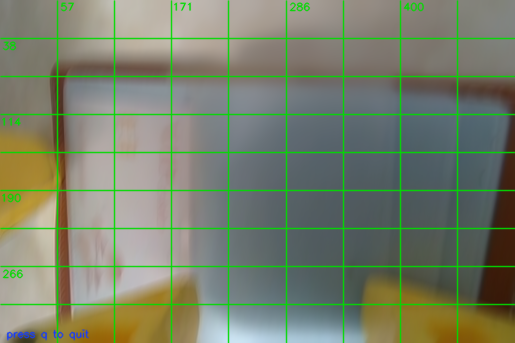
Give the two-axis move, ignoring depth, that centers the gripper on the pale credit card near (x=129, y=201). left by 4.9 cm, up by 0.7 cm
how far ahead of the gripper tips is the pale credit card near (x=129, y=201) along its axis 3.3 cm
